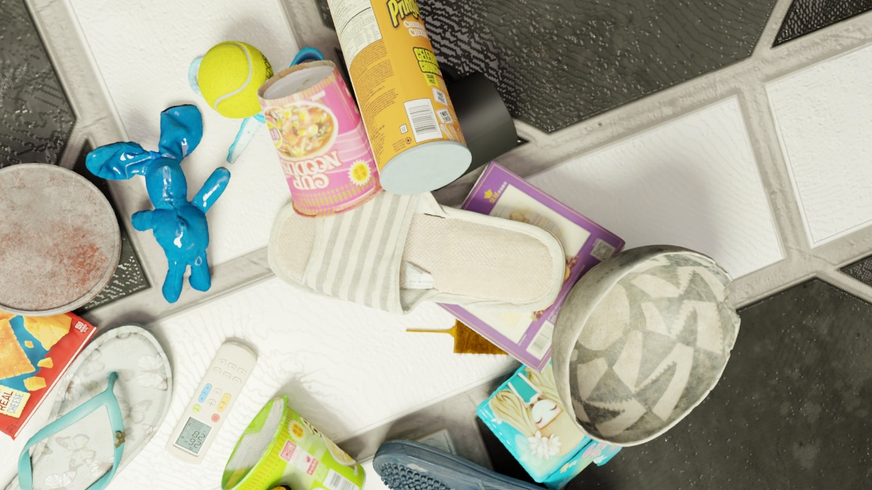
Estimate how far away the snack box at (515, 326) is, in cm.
68.3
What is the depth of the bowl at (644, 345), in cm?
62.3
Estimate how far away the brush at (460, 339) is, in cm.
72.4
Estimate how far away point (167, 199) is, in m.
0.611
